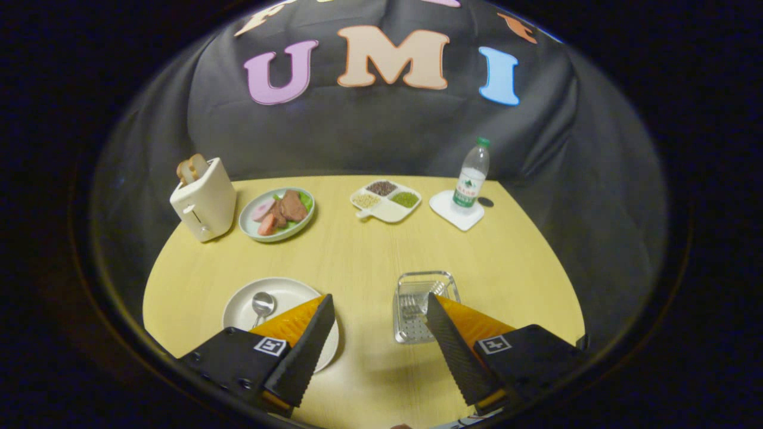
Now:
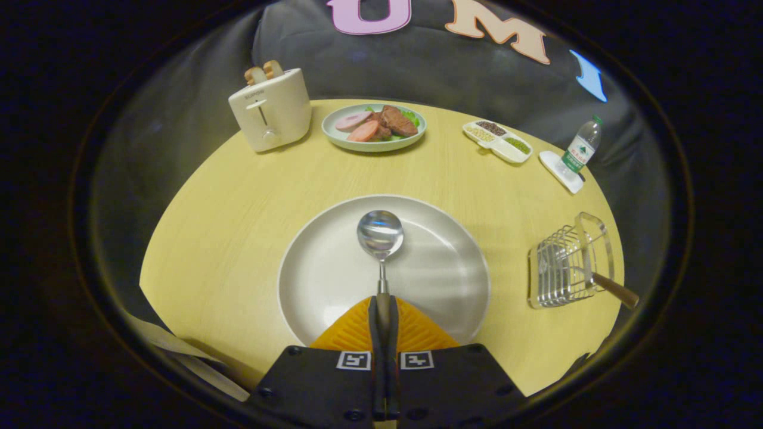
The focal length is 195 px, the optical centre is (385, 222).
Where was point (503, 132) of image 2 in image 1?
[392, 189]
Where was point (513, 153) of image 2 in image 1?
[395, 212]
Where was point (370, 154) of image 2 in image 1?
[272, 243]
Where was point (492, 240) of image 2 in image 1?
[359, 300]
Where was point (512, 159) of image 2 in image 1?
[391, 219]
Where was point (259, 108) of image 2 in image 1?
[192, 211]
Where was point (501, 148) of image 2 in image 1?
[382, 211]
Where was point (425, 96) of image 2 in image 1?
[327, 166]
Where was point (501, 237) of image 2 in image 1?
[369, 296]
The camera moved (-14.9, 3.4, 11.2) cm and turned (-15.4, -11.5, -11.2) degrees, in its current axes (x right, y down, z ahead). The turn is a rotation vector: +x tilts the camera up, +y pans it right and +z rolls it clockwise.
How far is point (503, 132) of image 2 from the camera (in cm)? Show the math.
In image 1: (392, 189)
Lens distortion: too large to triangulate
Estimated depth ≈ 39.7 cm
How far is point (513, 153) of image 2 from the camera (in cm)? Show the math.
In image 1: (395, 212)
Lens distortion: too large to triangulate
Estimated depth ≈ 34.3 cm
